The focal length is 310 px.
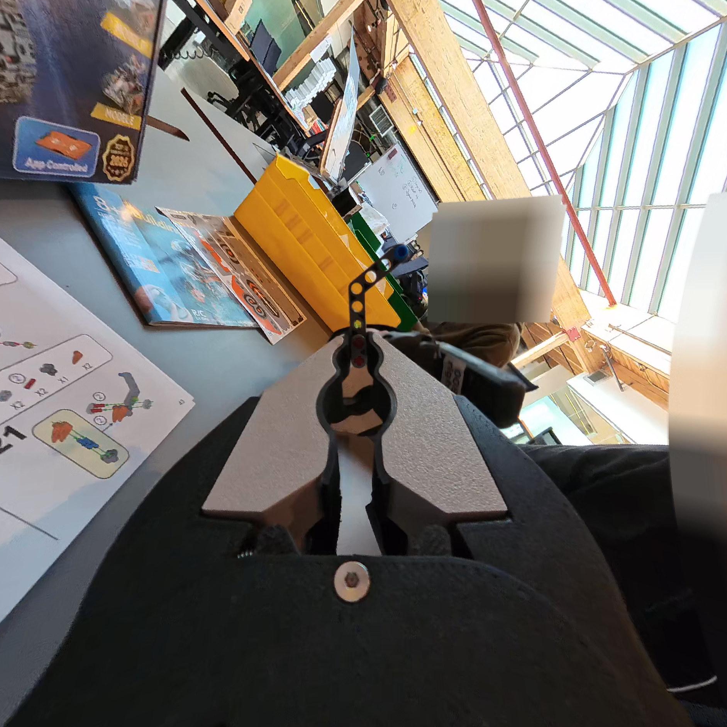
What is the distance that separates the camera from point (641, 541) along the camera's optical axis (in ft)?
0.965

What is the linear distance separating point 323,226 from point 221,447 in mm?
417

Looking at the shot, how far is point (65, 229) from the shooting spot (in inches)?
7.74

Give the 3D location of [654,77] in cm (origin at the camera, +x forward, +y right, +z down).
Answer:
(443.1, 411.0, -404.2)

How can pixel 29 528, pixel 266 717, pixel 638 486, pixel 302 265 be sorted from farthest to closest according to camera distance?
pixel 302 265 > pixel 638 486 > pixel 29 528 > pixel 266 717

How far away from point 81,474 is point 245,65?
4.950 m

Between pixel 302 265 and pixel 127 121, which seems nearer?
pixel 127 121

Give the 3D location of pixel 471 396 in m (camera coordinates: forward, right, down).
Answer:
(0.273, 0.094, 0.029)

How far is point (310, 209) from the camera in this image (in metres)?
0.427

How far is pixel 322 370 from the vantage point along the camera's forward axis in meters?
0.107

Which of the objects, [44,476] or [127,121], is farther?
[127,121]

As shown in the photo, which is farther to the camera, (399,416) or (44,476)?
(44,476)

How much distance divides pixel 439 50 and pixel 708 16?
3.154 m

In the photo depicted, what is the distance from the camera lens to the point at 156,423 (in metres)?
0.173

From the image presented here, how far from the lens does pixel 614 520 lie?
0.318 m

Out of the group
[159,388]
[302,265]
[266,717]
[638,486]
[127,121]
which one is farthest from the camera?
[302,265]

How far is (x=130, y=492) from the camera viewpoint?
145 millimetres

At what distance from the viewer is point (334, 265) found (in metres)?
0.460

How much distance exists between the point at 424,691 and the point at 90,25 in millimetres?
287

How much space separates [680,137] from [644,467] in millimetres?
6671

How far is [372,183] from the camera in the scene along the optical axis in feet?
11.619

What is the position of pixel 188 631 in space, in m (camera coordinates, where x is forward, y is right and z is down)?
(0.045, -0.025, 0.039)

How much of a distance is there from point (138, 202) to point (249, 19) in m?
6.447
